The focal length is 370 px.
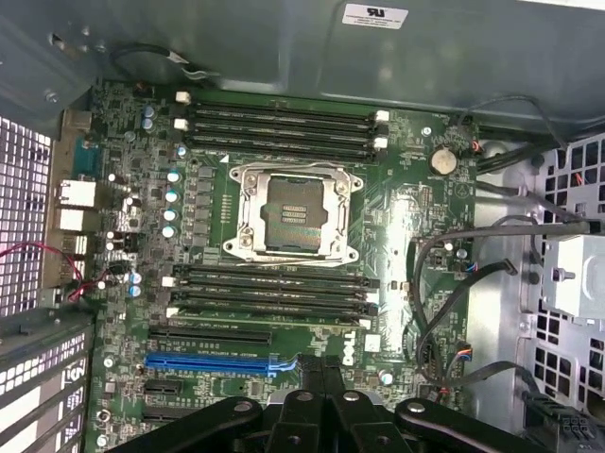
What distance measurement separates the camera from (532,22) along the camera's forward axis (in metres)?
0.177

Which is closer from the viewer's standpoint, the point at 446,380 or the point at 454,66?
the point at 454,66

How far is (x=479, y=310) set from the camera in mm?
314

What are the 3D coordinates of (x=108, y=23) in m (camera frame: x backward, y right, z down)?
(-0.208, -0.110, -0.118)

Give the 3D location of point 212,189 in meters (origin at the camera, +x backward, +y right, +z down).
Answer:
(-0.286, -0.069, -0.032)

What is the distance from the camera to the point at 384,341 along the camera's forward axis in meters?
0.293

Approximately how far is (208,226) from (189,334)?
0.274 ft

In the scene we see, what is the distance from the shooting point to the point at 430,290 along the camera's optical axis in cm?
29.5

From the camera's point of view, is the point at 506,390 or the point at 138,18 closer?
the point at 138,18

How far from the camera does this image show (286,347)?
0.288 m

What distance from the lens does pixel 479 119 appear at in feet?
1.008

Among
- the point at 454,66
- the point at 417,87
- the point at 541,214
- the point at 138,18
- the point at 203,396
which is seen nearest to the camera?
the point at 138,18

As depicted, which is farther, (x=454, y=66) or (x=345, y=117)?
(x=345, y=117)

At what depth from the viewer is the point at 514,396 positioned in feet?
1.025

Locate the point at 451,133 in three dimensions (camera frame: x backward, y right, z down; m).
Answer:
(-0.301, 0.122, -0.079)

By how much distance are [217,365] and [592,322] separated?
0.268m

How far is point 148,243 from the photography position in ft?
0.933

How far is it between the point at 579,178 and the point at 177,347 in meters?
0.332

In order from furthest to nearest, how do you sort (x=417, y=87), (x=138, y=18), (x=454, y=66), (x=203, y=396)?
(x=203, y=396) > (x=417, y=87) > (x=454, y=66) > (x=138, y=18)

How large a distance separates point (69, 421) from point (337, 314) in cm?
20.4

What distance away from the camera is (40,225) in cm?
24.1

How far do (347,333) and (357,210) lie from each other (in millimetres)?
97

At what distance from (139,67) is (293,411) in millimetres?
255
